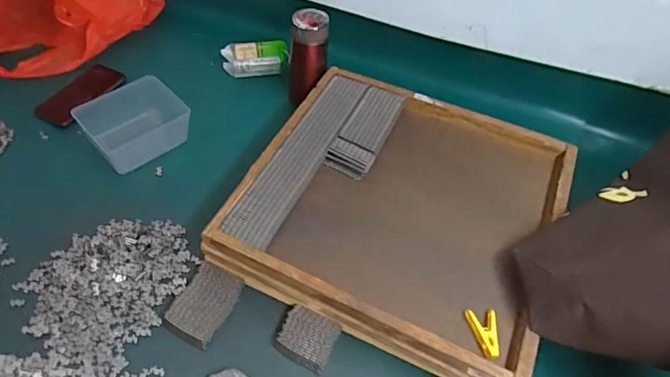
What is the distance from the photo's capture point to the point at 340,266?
61.8cm

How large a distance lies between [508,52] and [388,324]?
0.598 meters

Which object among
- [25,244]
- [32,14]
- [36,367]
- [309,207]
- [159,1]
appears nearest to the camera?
[36,367]

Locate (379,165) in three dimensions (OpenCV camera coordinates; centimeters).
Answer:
(6.2, -3.3, 70.1)

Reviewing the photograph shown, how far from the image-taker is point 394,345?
543 mm

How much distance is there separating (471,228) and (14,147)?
0.745 meters

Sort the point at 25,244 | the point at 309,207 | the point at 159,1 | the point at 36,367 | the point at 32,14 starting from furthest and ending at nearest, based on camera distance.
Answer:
the point at 159,1 > the point at 32,14 > the point at 25,244 > the point at 309,207 > the point at 36,367

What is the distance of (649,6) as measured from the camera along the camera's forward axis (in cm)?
74.5

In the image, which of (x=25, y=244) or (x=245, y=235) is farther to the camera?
(x=25, y=244)

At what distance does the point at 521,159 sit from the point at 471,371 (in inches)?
13.96

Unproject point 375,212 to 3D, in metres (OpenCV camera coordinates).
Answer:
(0.054, 0.035, 0.664)

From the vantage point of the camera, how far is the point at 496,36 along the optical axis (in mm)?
880

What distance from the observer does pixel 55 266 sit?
1.961 feet

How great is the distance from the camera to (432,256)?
2.056 ft

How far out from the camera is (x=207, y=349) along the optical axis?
21.62 inches

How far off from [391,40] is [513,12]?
8.41 inches

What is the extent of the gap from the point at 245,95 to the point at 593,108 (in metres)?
0.648

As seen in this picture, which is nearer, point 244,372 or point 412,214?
point 244,372

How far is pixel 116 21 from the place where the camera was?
0.870m

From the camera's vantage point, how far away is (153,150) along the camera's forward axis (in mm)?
737

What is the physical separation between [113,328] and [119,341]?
0.067ft

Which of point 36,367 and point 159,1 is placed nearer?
point 36,367

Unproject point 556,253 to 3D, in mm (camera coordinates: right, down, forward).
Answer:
(251, 76, 573)
